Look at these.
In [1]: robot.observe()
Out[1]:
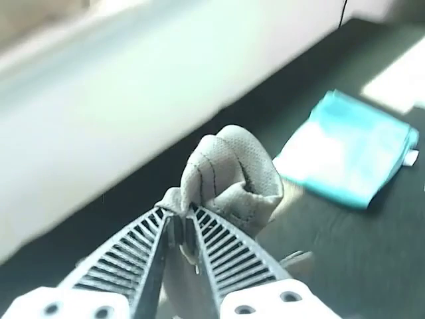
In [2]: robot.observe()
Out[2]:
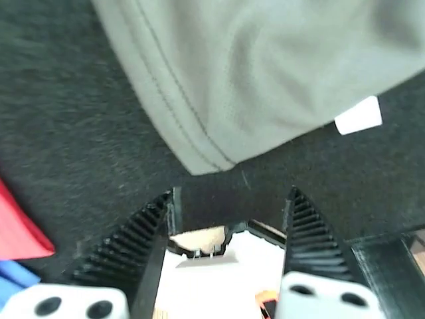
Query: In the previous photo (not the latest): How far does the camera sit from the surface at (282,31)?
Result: Approximately 613 millimeters.
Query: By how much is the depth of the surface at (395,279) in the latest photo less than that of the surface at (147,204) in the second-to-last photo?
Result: 307 millimeters.
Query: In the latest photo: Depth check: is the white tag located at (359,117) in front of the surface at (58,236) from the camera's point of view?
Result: Yes.
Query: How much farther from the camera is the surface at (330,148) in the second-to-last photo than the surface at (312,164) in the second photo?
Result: 319 millimeters.
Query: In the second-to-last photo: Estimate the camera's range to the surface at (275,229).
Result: Approximately 427 millimeters.
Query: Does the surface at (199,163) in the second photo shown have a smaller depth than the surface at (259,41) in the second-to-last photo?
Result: Yes.
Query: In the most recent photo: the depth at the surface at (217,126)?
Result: Approximately 137 millimeters.
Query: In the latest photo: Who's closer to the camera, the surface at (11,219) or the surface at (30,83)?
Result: The surface at (30,83).
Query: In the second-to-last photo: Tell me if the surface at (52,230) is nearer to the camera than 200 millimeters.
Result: No.
